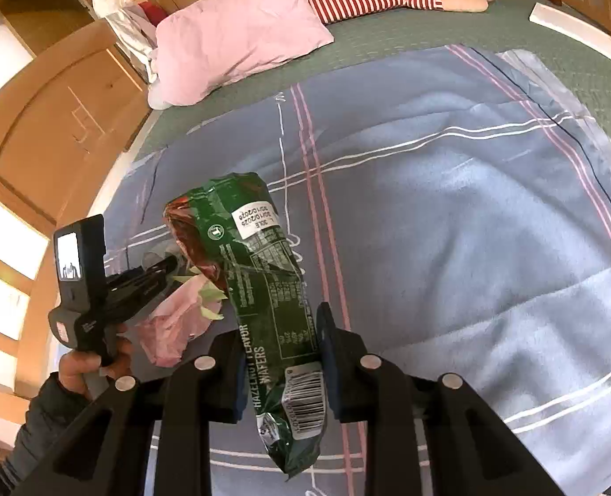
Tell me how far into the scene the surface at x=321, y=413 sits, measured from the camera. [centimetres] 9.9 centimetres
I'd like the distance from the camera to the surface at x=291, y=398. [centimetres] 9.7 centimetres
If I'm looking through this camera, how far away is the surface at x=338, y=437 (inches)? 6.9 inches
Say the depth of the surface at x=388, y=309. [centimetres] 21.5 centimetres
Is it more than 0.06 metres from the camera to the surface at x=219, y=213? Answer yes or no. yes
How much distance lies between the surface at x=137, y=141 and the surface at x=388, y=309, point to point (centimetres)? 85.3 centimetres
